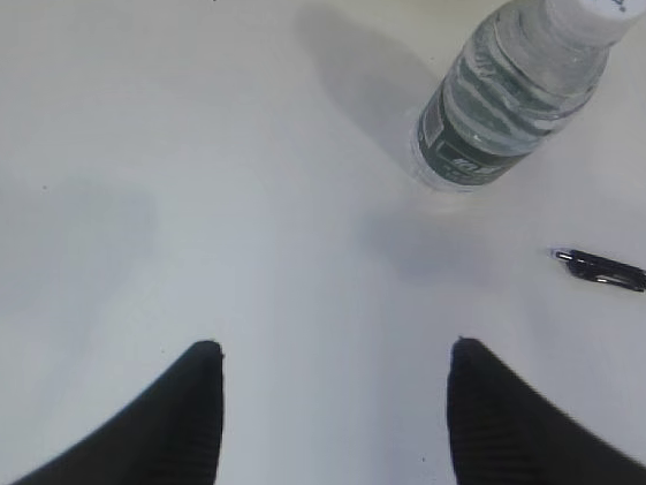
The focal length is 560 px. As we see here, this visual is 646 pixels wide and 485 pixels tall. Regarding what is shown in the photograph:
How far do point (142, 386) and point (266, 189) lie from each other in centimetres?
13.0

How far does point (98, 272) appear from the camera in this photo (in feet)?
1.049

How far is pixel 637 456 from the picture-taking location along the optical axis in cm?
32.9

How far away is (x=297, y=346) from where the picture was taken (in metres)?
0.322

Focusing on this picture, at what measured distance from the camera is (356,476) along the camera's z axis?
31.2 centimetres

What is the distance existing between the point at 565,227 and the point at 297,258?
16.7 centimetres

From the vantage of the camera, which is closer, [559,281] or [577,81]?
[577,81]

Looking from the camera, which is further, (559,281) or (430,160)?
(559,281)

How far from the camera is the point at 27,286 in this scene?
1.033 ft

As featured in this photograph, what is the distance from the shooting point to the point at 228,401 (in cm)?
31.3

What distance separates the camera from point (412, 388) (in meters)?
0.323

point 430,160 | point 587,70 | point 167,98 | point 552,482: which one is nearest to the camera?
point 552,482

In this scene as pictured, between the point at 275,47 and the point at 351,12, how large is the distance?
0.056 metres

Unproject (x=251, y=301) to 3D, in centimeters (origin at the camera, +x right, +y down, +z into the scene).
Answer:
(-4.1, 3.4, 32.4)

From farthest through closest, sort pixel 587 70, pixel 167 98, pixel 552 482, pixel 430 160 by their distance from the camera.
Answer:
pixel 167 98 > pixel 430 160 > pixel 587 70 > pixel 552 482

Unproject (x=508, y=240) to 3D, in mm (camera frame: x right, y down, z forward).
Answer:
(113, -1, 345)

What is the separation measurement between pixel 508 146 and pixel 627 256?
0.146 meters

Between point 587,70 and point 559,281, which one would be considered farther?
point 559,281

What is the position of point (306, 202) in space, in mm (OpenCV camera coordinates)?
(-10, -24, 338)

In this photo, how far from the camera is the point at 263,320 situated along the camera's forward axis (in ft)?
1.059

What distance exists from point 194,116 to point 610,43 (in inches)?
9.02

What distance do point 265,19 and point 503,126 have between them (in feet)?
0.599

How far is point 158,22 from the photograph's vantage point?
349 millimetres
